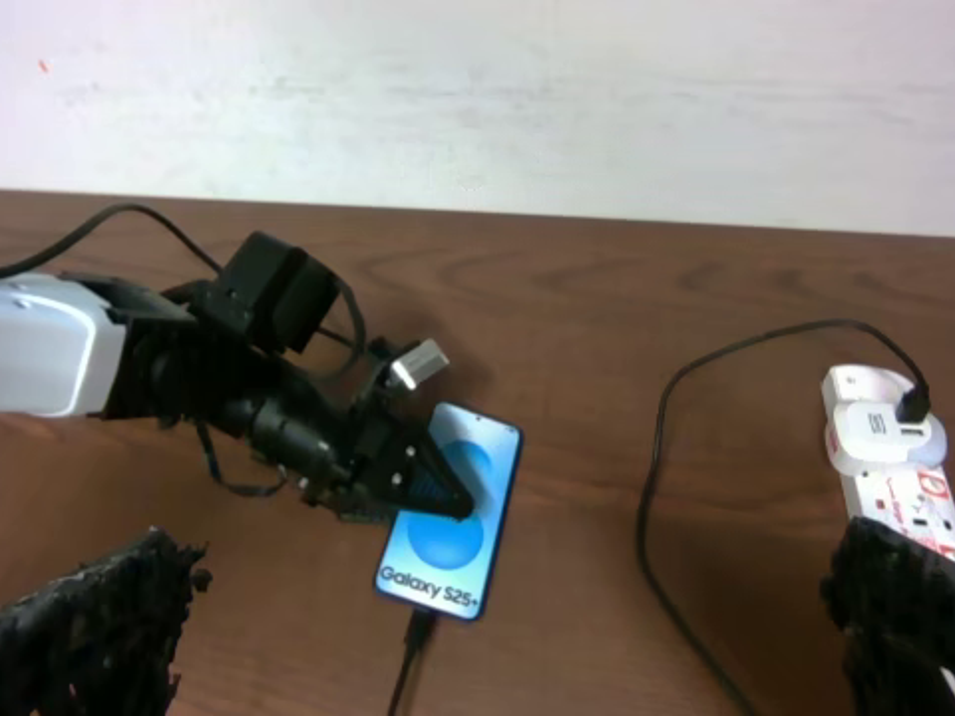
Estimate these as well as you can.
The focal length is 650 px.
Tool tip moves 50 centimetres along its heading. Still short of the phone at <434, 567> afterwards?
nope
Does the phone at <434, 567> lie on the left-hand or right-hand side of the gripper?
The phone at <434, 567>? left.
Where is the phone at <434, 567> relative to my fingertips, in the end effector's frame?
Go 4.3 centimetres left, 25.1 centimetres down and 27.6 centimetres forward.
